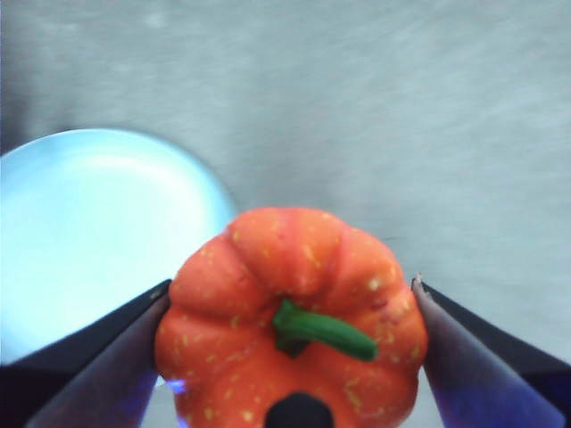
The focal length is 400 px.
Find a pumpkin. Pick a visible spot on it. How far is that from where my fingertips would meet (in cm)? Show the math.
Where the fingertips would meet: pixel (292, 290), depth ~ 13.4 cm
Pumpkin: pixel (290, 316), depth ~ 9.5 cm
Forward = object depth - fingertip depth = 9.5 - 13.4 = -3.9 cm
Right of the fingertips ~ 0.0 cm
Down from the fingertips ~ -0.2 cm
Total distance = sqrt(forward**2 + right**2 + down**2) = sqrt((-3.9)**2 + 0.0**2 + (-0.2)**2) = 3.9 cm
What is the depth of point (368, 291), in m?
0.102
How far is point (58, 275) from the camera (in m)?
0.302
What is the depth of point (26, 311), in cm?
28.8
